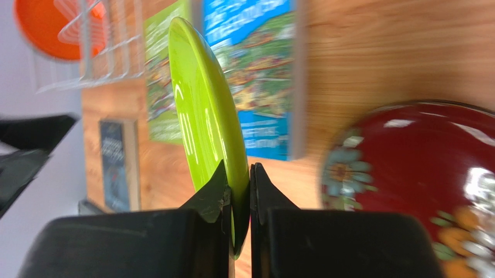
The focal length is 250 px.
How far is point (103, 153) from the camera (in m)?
0.568
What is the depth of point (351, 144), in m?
0.220
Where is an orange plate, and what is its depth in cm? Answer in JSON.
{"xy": [41, 21], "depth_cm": 46.0}
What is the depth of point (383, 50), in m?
0.212
